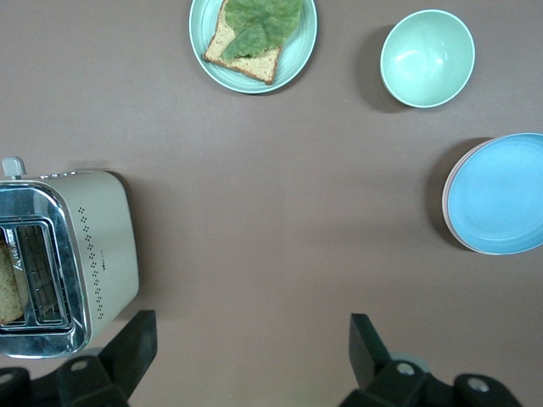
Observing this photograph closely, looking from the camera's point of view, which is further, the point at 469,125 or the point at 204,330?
the point at 204,330

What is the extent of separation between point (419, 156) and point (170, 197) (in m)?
0.435

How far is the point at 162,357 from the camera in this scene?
2.122 ft

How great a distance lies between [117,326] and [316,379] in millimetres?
402

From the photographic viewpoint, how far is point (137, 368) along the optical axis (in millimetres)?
129

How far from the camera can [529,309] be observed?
591mm

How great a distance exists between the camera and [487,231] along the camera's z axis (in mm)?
555

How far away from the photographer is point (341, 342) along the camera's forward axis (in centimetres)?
62.1

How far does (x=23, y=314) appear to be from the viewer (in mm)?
456

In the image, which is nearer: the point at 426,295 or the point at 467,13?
the point at 467,13

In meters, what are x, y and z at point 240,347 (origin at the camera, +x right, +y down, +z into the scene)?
(-0.065, 0.271, 0.634)

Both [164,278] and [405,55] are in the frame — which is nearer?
[405,55]

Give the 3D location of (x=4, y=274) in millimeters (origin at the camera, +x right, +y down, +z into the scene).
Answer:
(-361, 90, 436)

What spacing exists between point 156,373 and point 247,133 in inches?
19.92

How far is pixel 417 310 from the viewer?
1.973 ft

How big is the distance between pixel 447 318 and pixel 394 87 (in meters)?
0.423

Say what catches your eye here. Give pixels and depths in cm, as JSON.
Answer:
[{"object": "blue plate", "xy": [501, 192], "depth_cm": 54.4}]

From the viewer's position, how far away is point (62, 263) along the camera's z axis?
1.396 ft
